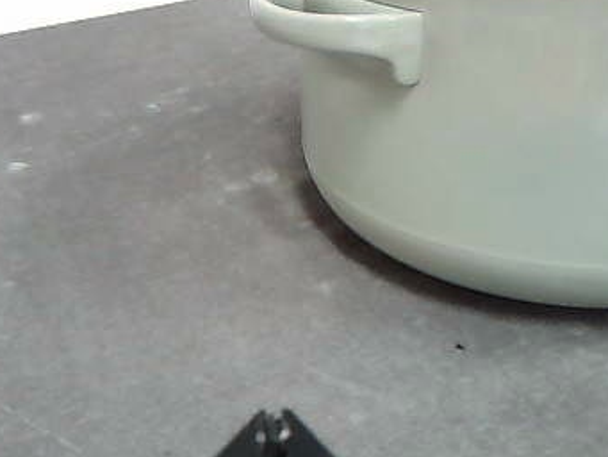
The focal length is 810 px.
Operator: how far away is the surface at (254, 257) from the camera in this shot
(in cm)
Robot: 37.5 centimeters.
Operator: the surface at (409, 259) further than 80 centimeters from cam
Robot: No.
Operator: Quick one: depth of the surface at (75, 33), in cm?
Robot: 68.1 centimeters.
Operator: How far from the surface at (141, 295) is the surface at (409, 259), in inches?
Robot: 4.6 inches.
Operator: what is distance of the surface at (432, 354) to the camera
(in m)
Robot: 0.311 meters.
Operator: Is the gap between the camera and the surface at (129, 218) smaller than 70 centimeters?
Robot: Yes.
